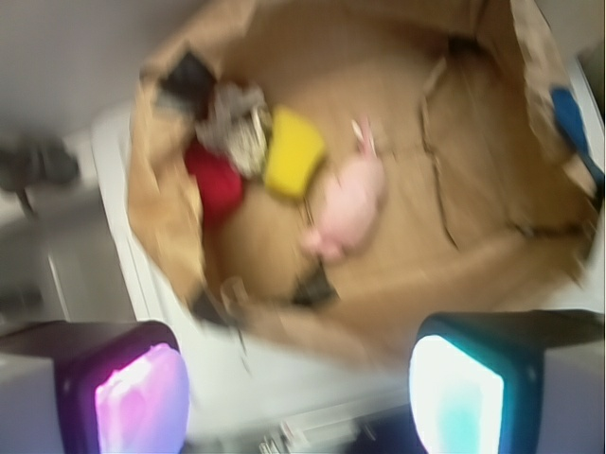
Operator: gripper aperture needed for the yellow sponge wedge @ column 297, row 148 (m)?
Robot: 0.040
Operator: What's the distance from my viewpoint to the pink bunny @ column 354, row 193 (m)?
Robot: 0.207
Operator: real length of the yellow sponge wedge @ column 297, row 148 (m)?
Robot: 0.058
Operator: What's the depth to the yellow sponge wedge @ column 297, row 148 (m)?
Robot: 0.217
